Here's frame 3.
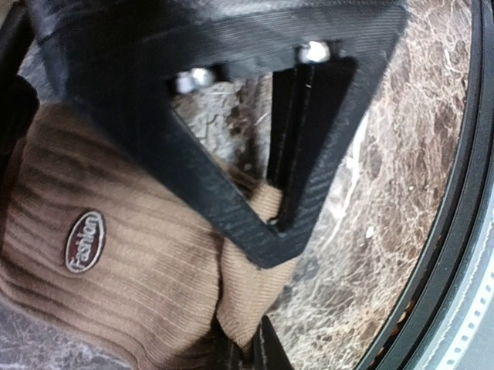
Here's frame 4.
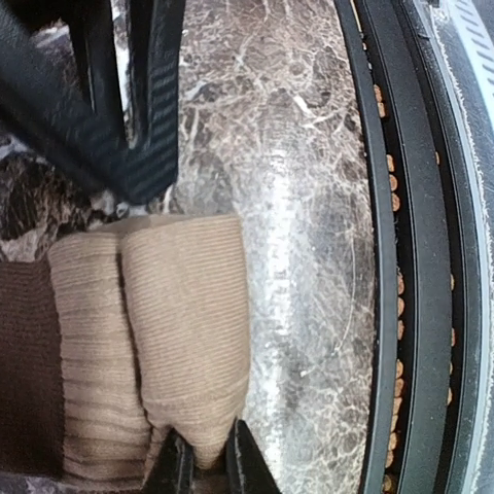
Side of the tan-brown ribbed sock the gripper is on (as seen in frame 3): right
